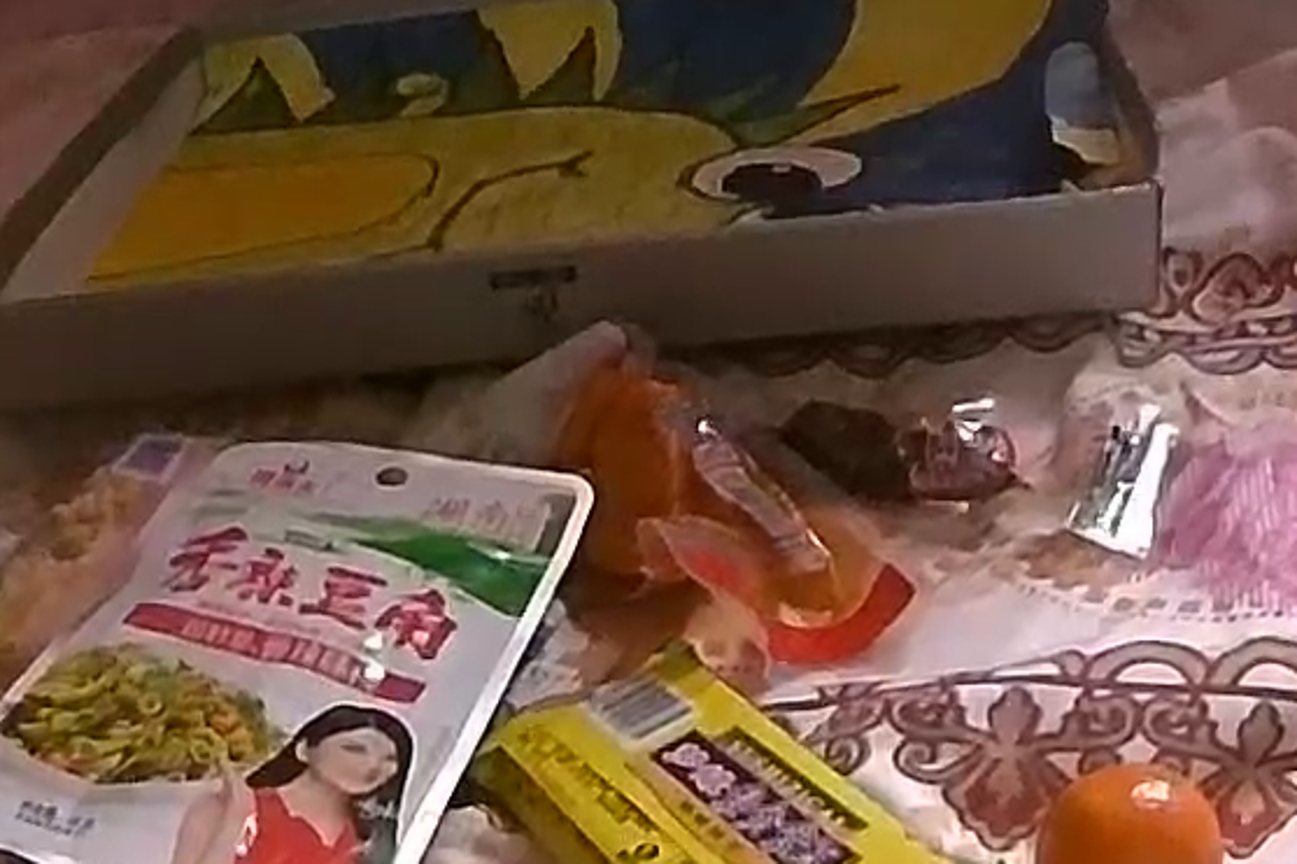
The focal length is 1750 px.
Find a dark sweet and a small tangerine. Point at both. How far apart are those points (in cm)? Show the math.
Dark sweet: at (911, 452), depth ≈ 43.2 cm
Small tangerine: at (1132, 860), depth ≈ 30.6 cm
Difference across the image ≈ 8.7 cm
Depth difference = 43.2 - 30.6 = 12.6 cm
Distance = √(difference across the image² + depth difference²) = √(8.7² + 12.6²) = 15.3 cm
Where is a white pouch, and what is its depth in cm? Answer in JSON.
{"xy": [271, 692], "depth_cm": 34.8}
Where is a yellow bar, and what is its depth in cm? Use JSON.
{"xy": [736, 844], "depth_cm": 31.7}
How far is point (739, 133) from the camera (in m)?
0.588
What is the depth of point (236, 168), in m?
0.614
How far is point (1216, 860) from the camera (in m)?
0.308
